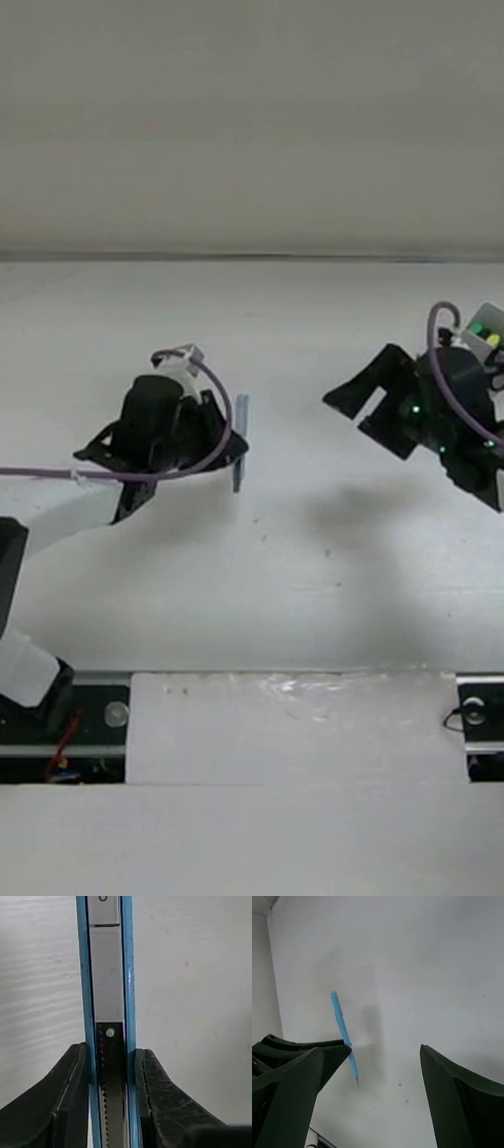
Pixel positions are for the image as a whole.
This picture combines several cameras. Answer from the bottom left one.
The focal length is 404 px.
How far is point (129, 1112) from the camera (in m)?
0.149
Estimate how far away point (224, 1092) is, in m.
0.281
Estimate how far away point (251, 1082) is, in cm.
29.6
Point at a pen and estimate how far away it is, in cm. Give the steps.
Pixel: (105, 965)
Edge pixels: (84, 1017), (133, 1015)
Size in the image = √((133 − 84)² + (1017 − 1015)²) = 49 px
Physical size ≈ 1.7 cm
Distance = focal length × physical size ÷ size in the image = 404 × 1.7 ÷ 49 = 14.0 cm
